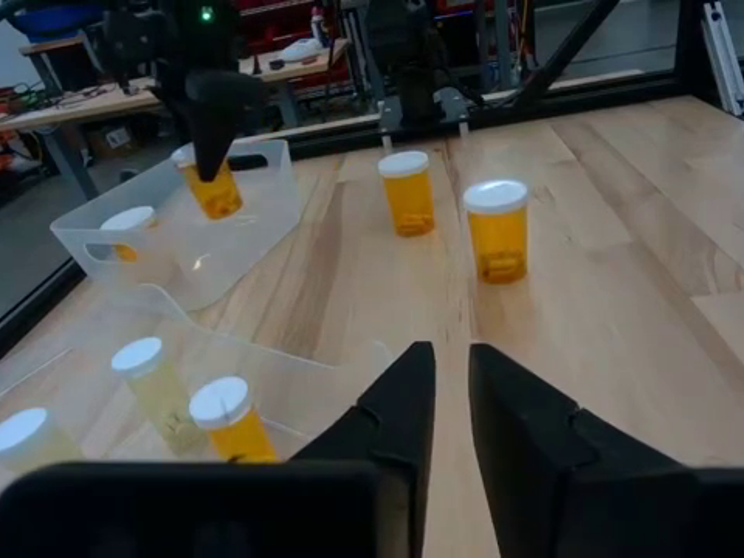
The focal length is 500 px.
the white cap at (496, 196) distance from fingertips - 26 centimetres
